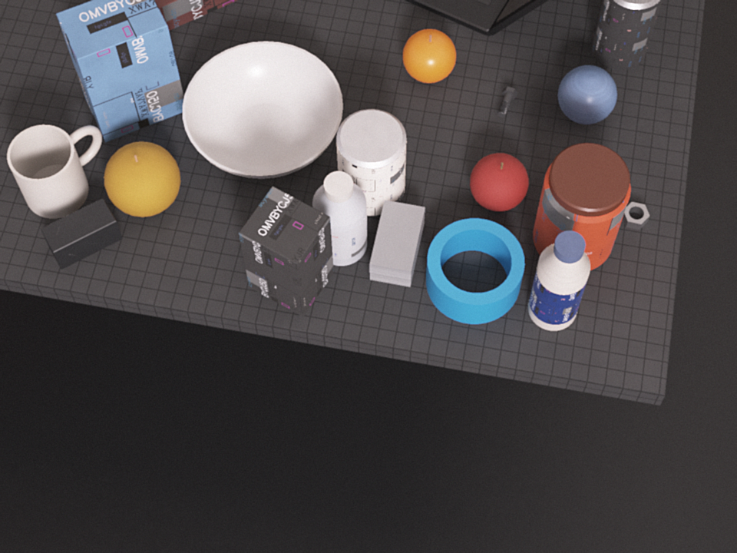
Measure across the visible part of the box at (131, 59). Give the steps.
True size ≈ 10.5 cm
Edges: (78, 78), (171, 46)
Size in the image = √((171 - 78)² + (78 - 46)²) = 98 px
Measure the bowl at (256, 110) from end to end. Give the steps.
True size ≈ 17.9 cm
Edges: (183, 110), (342, 110)
Size in the image = 342 - 183 = 159 px
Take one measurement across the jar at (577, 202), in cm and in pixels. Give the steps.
True size ≈ 8.5 cm
Edges: (542, 192), (622, 215)
Size in the image = √((622 - 542)² + (215 - 192)²) = 83 px
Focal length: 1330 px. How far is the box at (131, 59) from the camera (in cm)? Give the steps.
Distance = focal length · true size / size in the image = 1330 · 10.5 / 98 = 142.5 cm
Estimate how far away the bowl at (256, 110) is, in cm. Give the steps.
Distance = focal length · true size / size in the image = 1330 · 17.9 / 159 = 149.7 cm
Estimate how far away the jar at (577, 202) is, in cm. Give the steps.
Distance = focal length · true size / size in the image = 1330 · 8.5 / 83 = 136.2 cm
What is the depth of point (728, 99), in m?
2.646
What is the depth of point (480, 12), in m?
1.593
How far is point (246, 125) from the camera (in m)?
1.532
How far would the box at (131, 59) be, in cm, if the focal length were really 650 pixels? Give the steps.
Distance = focal length · true size / size in the image = 650 · 10.5 / 98 = 69.6 cm
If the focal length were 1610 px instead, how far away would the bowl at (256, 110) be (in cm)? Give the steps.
Distance = focal length · true size / size in the image = 1610 · 17.9 / 159 = 181.3 cm
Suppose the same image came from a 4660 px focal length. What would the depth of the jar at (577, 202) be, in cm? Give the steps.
Distance = focal length · true size / size in the image = 4660 · 8.5 / 83 = 477.2 cm
